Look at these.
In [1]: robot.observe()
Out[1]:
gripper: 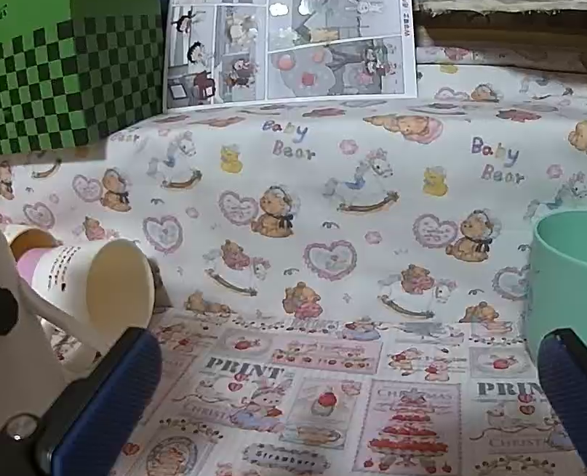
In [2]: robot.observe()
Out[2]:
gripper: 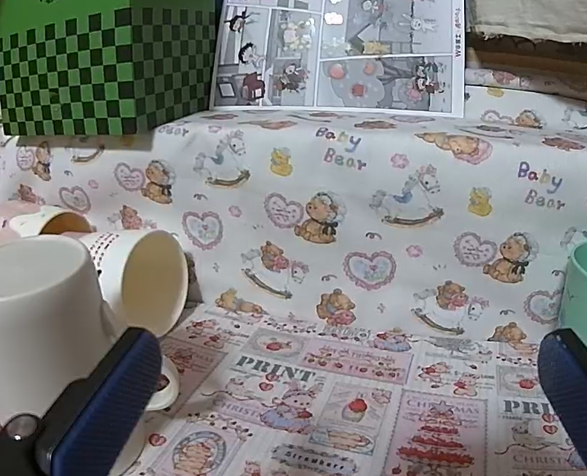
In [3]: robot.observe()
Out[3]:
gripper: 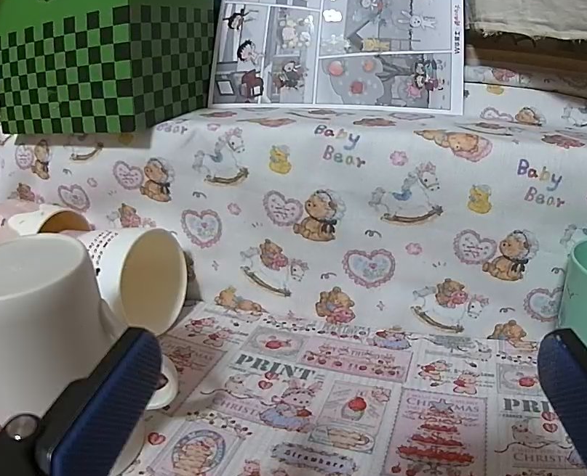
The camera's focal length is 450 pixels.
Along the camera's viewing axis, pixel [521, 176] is 0.25 metres out.
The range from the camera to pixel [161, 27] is 0.30 metres.
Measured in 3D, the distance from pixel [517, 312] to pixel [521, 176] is 0.10 metres.
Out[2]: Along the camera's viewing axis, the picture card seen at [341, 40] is 0.36 metres out.
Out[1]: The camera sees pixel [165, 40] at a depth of 0.38 metres.
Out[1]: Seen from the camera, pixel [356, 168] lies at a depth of 0.27 metres.
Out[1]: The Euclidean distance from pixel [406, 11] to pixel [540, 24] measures 0.12 metres.
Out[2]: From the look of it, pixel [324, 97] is 0.37 metres from the camera.
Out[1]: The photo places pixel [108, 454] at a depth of 0.08 metres.
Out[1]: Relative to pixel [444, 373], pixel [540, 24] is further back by 0.06 metres.
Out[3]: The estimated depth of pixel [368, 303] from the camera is 0.32 metres.
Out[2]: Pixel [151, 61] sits 0.30 metres from the camera.
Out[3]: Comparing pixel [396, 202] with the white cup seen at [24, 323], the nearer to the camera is the white cup seen at [24, 323].
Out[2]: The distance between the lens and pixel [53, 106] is 0.32 metres.
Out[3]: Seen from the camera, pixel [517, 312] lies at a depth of 0.29 metres.
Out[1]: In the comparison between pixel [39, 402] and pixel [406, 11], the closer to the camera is pixel [39, 402].
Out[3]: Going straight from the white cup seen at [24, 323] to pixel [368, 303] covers 0.23 metres.
